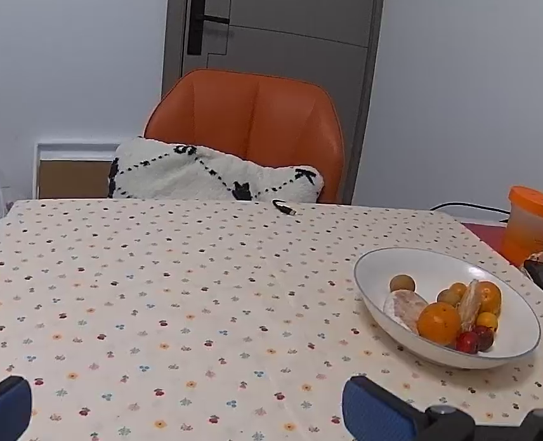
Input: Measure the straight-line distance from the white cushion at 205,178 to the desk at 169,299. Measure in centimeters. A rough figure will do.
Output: About 62 cm
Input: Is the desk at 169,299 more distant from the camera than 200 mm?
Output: Yes
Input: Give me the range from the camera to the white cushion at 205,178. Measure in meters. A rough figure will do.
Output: About 1.03 m
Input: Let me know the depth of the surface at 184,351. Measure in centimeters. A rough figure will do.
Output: About 37 cm
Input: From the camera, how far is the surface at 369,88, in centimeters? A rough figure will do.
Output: About 201 cm
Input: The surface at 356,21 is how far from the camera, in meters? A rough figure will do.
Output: About 1.88 m
